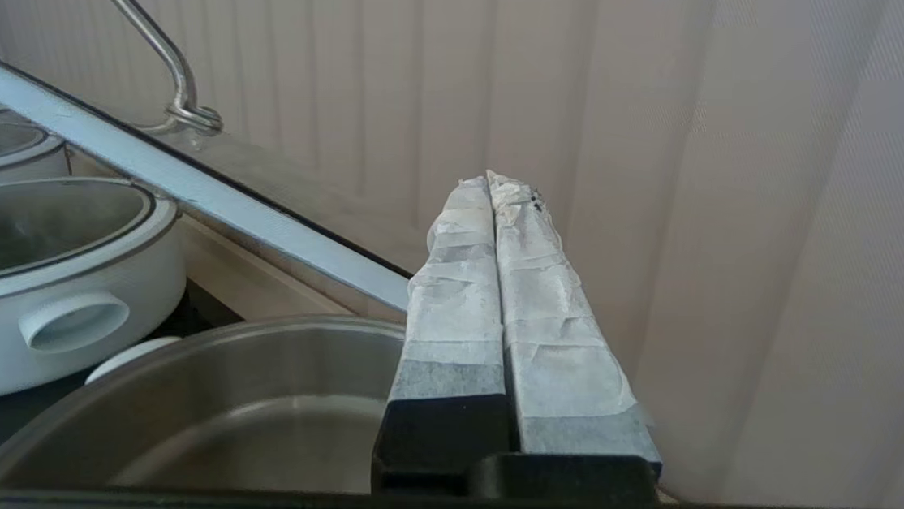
If I poke the pot at column 58, row 276 on its left side, will it slide toward the centre of the photo? Return JSON. Answer: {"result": "yes"}
One statement says the lid is right of the image centre; another says it is left. Which should be accepted, the first or the second? Return JSON. Answer: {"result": "the second"}
To bring the handle to the middle of the view, should the viewport pan right or left? Return JSON. Answer: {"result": "left"}
